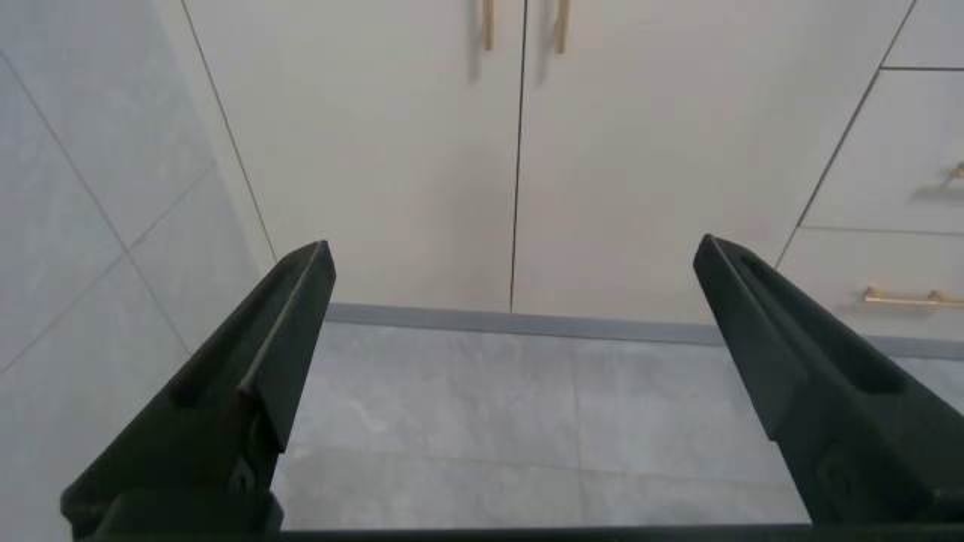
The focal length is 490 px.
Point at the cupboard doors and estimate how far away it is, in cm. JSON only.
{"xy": [377, 136], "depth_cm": 67.3}
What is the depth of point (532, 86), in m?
0.608
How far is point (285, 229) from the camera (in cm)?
79.9
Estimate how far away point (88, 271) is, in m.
0.505
